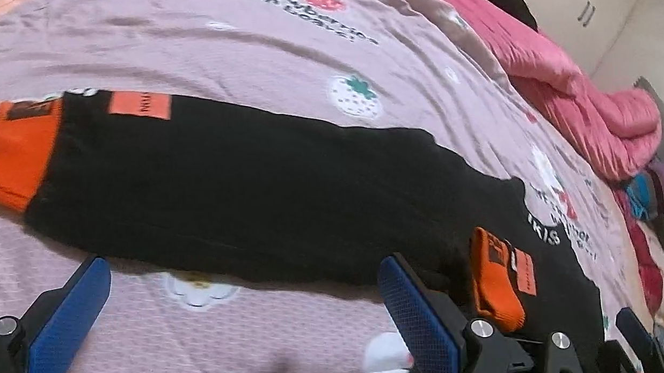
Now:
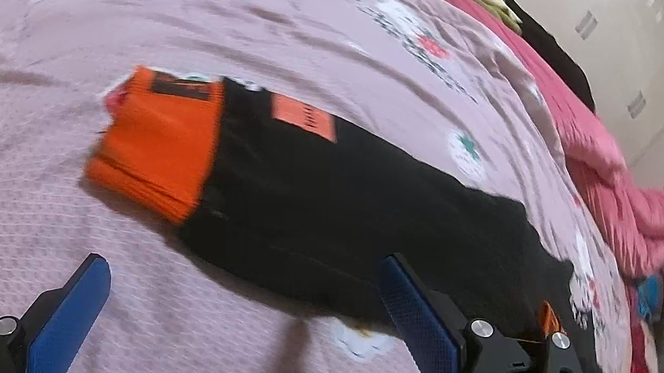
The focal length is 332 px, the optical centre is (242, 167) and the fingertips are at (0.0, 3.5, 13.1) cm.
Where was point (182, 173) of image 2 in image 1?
[26, 176]
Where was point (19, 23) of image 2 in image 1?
out of view
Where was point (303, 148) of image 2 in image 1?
[138, 132]
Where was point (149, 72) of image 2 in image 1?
[9, 104]
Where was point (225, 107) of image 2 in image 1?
[62, 116]
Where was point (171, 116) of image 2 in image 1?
[19, 135]
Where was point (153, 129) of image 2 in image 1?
[5, 148]
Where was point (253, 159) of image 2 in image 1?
[85, 152]
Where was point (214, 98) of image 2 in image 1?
[54, 112]
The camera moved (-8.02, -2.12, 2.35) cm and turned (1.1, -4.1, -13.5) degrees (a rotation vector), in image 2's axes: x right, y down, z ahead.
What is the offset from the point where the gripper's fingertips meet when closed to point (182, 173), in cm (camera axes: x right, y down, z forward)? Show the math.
Match in image 1: (26, 176)
Lens distortion: too large to triangulate
Depth ≈ 14.0 cm
Right of the camera = (x - centre x) × depth / focal length = (182 - 242) × 14.0 / 332 = -2.5 cm
Down from the camera = (y - centre y) × depth / focal length = (173 - 167) × 14.0 / 332 = 0.3 cm
Offset = (right, down, depth) - fingertips = (-2.5, 0.3, 14.0) - (0.0, 3.5, 13.1) = (-2.5, -3.2, 0.9) cm
If I closed now, would that point be between the fingertips? no
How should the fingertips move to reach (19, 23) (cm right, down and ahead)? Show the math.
Match in image 1: out of view, so can't triangulate
Depth ≈ 16.1 cm
Right of the camera ≈ -14.2 cm
Down from the camera ≈ -9.2 cm
Offset = (right, down, depth) - fingertips = (-14.2, -9.2, 16.1) - (0.0, 3.5, 13.1) = (-14.2, -12.7, 3.0) cm
If I closed now, would that point be between the fingertips? no
